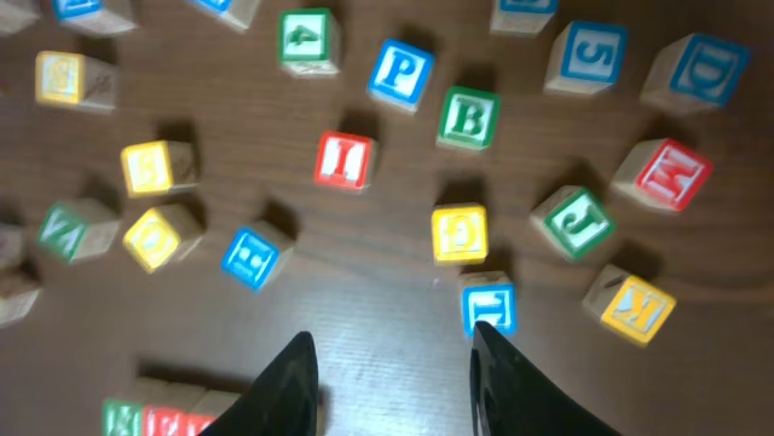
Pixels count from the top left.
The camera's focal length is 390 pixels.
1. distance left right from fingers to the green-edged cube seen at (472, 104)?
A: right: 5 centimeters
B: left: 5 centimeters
A
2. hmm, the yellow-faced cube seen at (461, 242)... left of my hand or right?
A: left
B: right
B
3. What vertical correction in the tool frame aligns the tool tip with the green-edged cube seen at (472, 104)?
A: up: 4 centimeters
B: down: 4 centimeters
A
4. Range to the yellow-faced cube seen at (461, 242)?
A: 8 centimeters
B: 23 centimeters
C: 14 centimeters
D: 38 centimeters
B
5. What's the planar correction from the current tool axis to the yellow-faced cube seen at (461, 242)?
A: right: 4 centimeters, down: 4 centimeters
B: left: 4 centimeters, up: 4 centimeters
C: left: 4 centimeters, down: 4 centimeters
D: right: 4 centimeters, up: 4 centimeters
A
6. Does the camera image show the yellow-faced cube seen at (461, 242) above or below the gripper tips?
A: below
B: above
B
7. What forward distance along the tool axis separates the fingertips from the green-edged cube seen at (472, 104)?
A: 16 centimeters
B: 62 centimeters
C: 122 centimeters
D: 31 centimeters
A
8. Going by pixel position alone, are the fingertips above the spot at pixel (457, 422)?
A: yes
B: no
A
